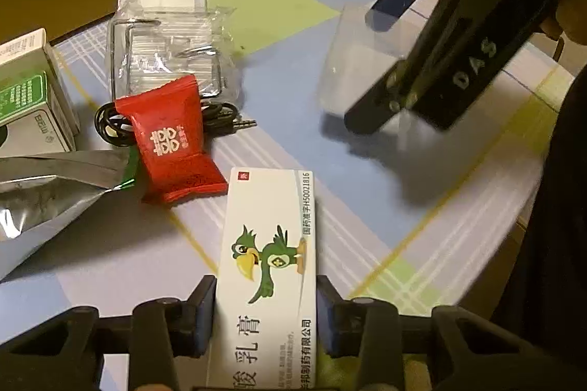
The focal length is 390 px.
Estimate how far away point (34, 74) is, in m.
0.174
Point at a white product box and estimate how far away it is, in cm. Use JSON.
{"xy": [263, 346], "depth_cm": 13.2}
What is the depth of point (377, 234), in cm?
19.2
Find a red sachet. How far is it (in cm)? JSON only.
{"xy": [165, 116], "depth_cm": 18.8}
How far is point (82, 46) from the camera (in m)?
0.277
